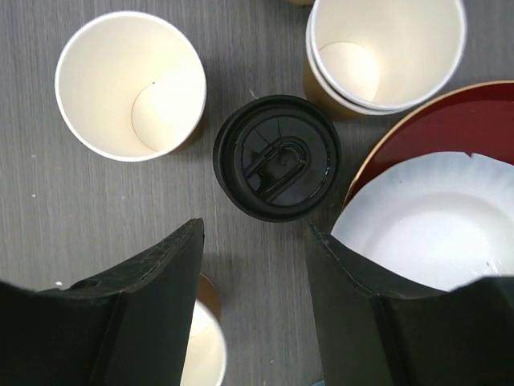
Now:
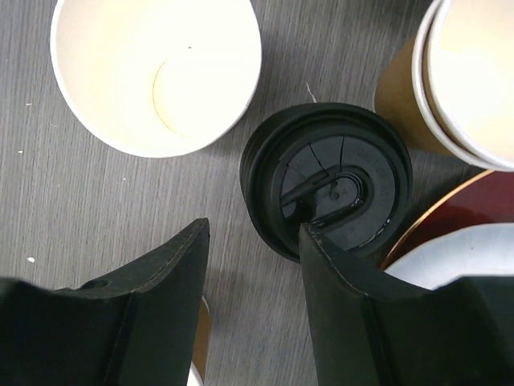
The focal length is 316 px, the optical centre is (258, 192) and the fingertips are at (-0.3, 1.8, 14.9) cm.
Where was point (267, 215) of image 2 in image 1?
[238, 189]
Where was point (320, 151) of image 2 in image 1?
[263, 131]
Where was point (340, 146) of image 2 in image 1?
[277, 124]
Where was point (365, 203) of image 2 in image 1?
[307, 162]
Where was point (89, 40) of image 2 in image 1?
[82, 90]
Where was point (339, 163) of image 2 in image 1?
[279, 137]
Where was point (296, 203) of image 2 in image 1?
[259, 176]
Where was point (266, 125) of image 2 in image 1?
[223, 125]
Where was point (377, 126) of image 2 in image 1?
[300, 105]
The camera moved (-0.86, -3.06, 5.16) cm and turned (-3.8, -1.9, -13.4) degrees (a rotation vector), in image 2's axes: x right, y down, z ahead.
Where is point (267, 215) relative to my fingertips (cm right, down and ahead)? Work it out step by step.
Match in image 1: (238, 189)
Lens distortion: small
Without the rotation = (238, 189) rotated by (3.8, 1.9, 13.4) degrees = (252, 165)
Disparity in y = 165 − 215 = -50 px
Pixels from centre = 165 − 192 = -27 px
Depth = (focal length × move down − pixels from centre × move ahead) / disparity = (316 × (-3.06) − (-27) × 5.16) / (-50) = (-966.96 − (-139.32)) / (-50) = -827.64 / (-50) = 16.6 cm
Right of the camera = (x − centre x) × depth / focal length = (267 − 258) × 16.6 / 316 = 0.5 cm
Down from the camera = (y − centre y) × depth / focal length = (215 − 192) × 16.6 / 316 = 1.2 cm
From the fingertips = (right, down, depth) − fingertips = (0.5, 1.2, 16.6) − (-0.3, 1.8, 14.9) = (0.8, -0.6, 1.7) cm
Between the fingers? no
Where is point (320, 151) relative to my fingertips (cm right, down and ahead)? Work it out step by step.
Match in image 1: (263, 131)
Lens distortion: small
Without the rotation = (263, 131) rotated by (3.8, 1.9, 13.4) degrees = (290, 113)
Disparity in y = 113 − 151 = -38 px
Pixels from centre = 113 − 192 = -79 px
Depth = (focal length × move down − pixels from centre × move ahead) / disparity = (316 × (-3.06) − (-79) × 5.16) / (-38) = (-966.96 − (-407.64)) / (-38) = -559.32 / (-38) = 14.7 cm
Right of the camera = (x − centre x) × depth / focal length = (320 − 258) × 14.7 / 316 = 2.9 cm
Down from the camera = (y − centre y) × depth / focal length = (151 − 192) × 14.7 / 316 = -1.9 cm
From the fingertips = (right, down, depth) − fingertips = (2.9, -1.9, 14.7) − (-0.3, 1.8, 14.9) = (3.2, -3.7, -0.2) cm
Between the fingers? no
